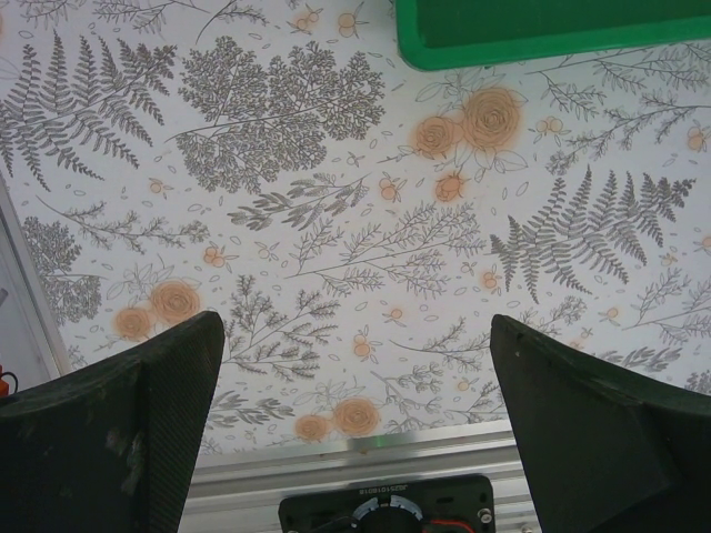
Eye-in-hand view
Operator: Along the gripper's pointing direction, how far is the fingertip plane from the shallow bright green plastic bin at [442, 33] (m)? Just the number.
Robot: 0.231
